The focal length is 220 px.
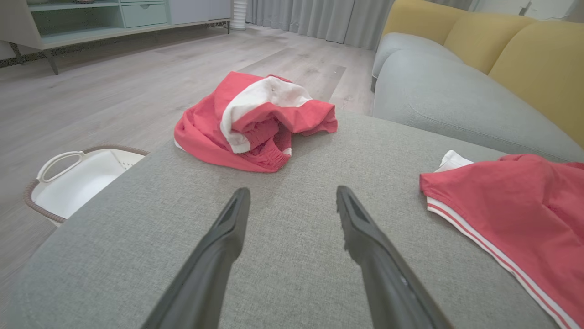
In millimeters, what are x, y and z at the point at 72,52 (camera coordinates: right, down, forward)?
(-1575, -873, 1510)

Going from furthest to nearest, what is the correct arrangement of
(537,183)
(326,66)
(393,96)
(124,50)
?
(326,66), (124,50), (393,96), (537,183)

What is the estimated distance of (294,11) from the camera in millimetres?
3347

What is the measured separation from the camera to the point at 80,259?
0.576 feet

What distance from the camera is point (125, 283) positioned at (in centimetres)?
16.4

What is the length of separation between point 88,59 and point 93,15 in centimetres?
30.1

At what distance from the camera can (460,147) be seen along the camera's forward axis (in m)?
0.379

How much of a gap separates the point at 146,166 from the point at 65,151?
2.690 ft

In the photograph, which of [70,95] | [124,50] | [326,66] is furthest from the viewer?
[326,66]

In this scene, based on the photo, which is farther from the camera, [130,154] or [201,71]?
[201,71]

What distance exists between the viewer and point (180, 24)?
194.4 cm

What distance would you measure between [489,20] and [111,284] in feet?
7.571

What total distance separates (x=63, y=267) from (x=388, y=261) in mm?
245

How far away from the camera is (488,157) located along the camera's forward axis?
0.359 meters

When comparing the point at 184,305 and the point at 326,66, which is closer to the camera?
the point at 184,305

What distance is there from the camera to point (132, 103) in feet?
3.580

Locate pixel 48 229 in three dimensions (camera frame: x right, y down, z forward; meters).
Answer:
(-0.628, 0.143, 0.542)

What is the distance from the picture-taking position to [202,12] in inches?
84.38

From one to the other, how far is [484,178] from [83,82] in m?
1.752

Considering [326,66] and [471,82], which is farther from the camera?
[326,66]

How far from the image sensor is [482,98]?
0.712 meters

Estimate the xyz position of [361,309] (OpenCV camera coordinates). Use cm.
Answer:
(5.2, 10.1, 16.4)

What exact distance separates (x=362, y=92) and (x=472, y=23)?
1080 mm
